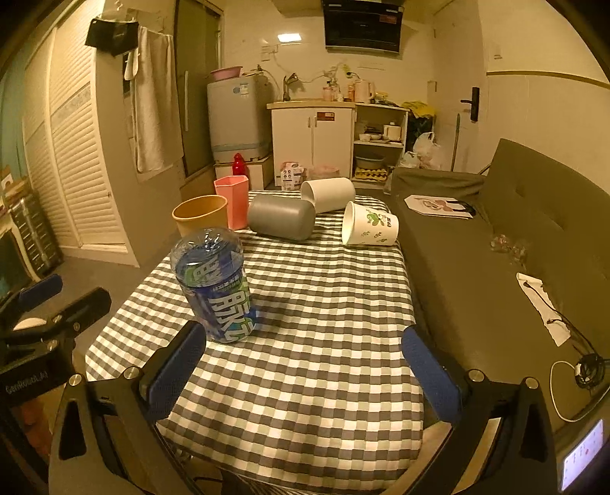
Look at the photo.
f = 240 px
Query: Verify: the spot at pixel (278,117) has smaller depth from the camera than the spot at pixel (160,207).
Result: nope
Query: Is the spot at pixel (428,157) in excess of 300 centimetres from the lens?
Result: nope
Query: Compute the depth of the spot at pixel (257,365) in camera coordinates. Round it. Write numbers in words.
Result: twenty-one centimetres
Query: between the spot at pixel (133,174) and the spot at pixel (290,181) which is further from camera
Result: the spot at pixel (290,181)
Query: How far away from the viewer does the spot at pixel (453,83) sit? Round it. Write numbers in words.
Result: one hundred twenty-three centimetres
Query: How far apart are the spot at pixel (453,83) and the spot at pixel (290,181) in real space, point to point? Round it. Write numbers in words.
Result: one hundred seventy centimetres
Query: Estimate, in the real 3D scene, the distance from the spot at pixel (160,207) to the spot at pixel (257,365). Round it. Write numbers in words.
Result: one hundred forty-nine centimetres
